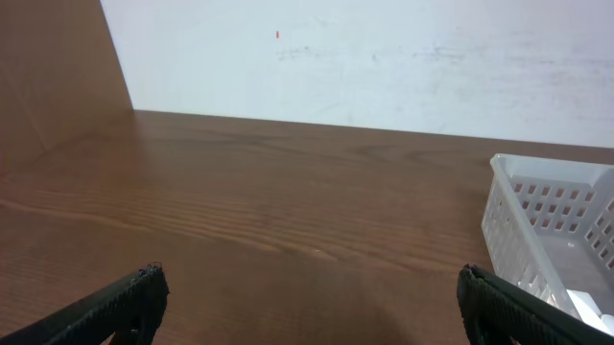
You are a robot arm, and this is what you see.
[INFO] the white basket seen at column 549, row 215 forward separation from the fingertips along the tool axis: 21.9 cm.
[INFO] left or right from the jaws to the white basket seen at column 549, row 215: Right.
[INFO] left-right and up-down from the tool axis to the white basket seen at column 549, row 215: 26.8 cm right; 12.1 cm down.
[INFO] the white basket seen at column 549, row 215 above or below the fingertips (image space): Above.
